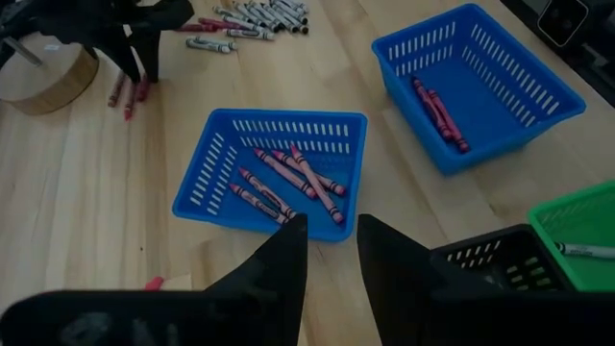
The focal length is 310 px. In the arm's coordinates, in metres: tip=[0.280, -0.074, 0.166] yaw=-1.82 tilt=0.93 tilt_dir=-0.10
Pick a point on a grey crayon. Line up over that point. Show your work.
Grey crayon: pixel (586, 251)
Where the gripper would land: (365, 311)
Offset right in the picture ≈ 0.170 m
Offset up in the picture ≈ 0.035 m
Picture right, in the arm's axes = (cos(yaw), sin(yaw)) = (cos(-1.82), sin(-1.82)) = (-0.247, -0.969)
Picture up, in the arm's axes = (-sin(yaw), cos(yaw)) = (0.969, -0.247)
Move = offset right × picture right + offset up × picture up = 0.170 × (-0.247, -0.969) + 0.035 × (0.969, -0.247) = (-0.008, -0.173) m
Target = tip + move = (0.280, -0.074) + (-0.008, -0.173) = (0.272, -0.247) m
Length of the move = √((-0.008)² + (-0.173)²) = 0.173 m
Lined up to begin with (within 0.02 m)? 0.173 ≥ 0.02, so no
